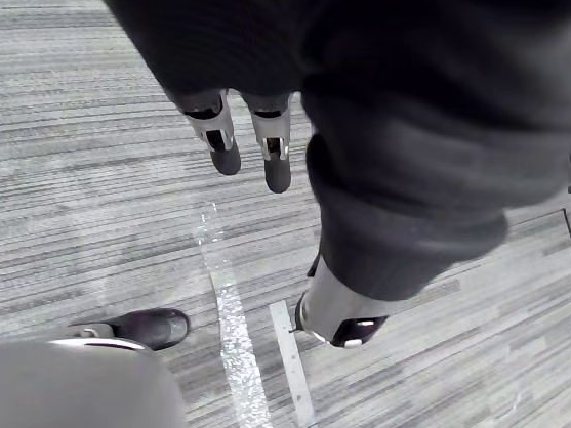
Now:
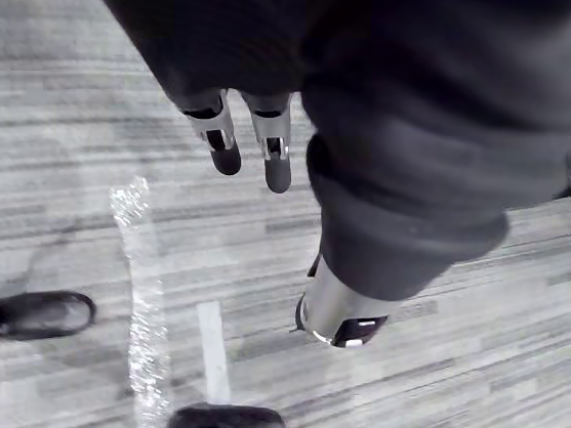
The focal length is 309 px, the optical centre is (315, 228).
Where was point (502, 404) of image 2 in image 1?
[521, 361]
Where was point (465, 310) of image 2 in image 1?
[482, 284]
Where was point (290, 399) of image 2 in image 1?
[354, 377]
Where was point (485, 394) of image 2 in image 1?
[507, 354]
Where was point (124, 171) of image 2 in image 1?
[196, 197]
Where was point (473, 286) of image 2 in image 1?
[485, 263]
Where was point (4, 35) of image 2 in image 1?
[76, 88]
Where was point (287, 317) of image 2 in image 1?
hidden
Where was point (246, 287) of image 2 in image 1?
[307, 285]
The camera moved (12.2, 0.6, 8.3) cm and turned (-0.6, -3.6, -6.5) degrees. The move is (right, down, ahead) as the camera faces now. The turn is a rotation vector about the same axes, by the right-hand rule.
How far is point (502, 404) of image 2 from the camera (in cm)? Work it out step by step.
In image 1: (521, 361)
Lens distortion: small
Corrected for the turn = (521, 361) rotated by (0.6, 3.6, 6.5) degrees = (532, 387)
Parallax in x = 532 - 502 = 30 px
Pixels from centre = 532 - 315 = 217 px
Depth = (focal length * move right - pixels from centre * move ahead) / parallax = (309 * 12.2 - 217 * 8.3) / 30 = (3769.8 - 1801.1) / 30 = 1968.7 / 30 = 65.6 cm
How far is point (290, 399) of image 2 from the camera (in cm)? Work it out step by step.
In image 1: (354, 377)
Lens distortion: small
Corrected for the turn = (354, 377) rotated by (0.6, 3.6, 6.5) degrees = (357, 379)
Parallax in x = 357 - 290 = 67 px
Pixels from centre = 357 - 315 = 42 px
Depth = (focal length * move right - pixels from centre * move ahead) / parallax = (309 * 12.2 - 42 * 8.3) / 67 = (3769.8 - 348.6) / 67 = 3421.2 / 67 = 51.1 cm
